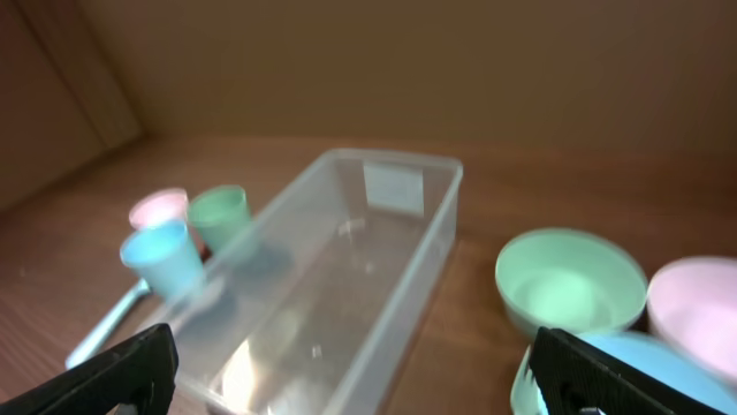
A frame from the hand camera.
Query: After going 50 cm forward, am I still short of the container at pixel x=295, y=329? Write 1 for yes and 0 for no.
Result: 0
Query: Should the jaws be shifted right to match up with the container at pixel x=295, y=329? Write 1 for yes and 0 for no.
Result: 0
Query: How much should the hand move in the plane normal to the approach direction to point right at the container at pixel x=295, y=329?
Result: left: 7.5 cm; down: 21.1 cm
